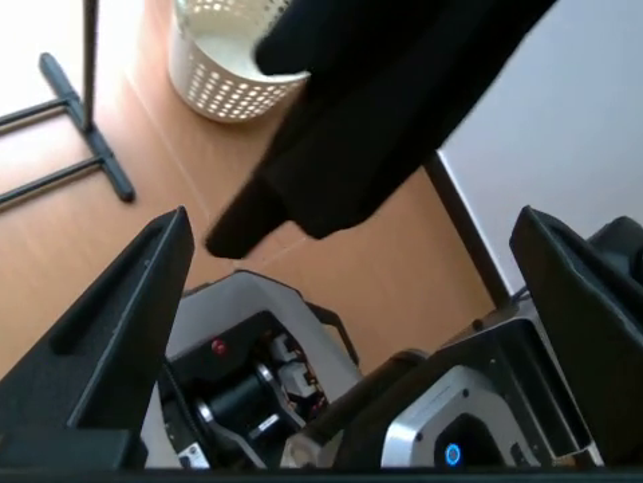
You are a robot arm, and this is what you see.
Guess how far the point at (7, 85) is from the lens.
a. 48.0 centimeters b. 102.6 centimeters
b. 102.6 centimeters
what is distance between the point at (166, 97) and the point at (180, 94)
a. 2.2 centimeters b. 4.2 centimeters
b. 4.2 centimeters
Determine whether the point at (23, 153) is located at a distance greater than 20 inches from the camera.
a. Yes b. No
a. Yes
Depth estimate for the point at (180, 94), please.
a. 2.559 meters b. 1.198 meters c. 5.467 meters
b. 1.198 meters
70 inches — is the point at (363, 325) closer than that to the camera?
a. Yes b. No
a. Yes
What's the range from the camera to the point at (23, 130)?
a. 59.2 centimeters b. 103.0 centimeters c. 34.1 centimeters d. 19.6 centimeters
b. 103.0 centimeters
